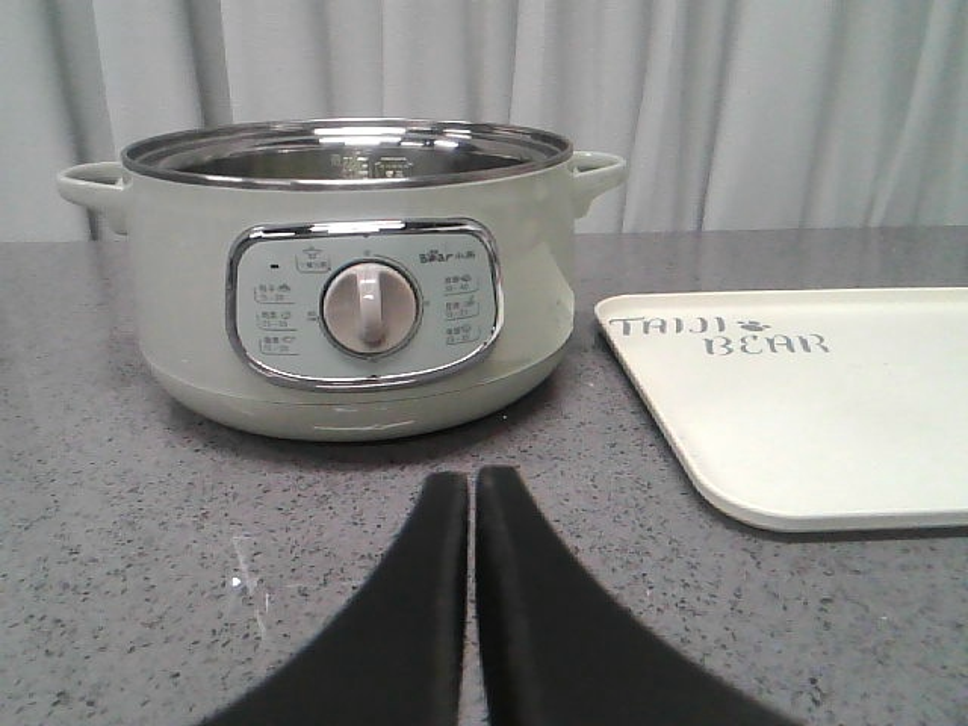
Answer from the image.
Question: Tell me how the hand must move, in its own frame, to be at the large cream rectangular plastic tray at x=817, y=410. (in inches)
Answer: Move the gripper 7.4in to the right, 4.5in down and 9.8in forward.

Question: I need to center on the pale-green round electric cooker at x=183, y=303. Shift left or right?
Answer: Left!

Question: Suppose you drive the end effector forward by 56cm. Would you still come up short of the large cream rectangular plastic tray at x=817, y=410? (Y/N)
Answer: N

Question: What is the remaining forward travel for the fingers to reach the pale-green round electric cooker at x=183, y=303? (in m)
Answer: Approx. 0.221m.

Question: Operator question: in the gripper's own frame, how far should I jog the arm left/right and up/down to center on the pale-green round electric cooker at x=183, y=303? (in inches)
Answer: To center the pale-green round electric cooker at x=183, y=303 on the tool axis, the gripper moves 4.9in to the left and 1.6in down.

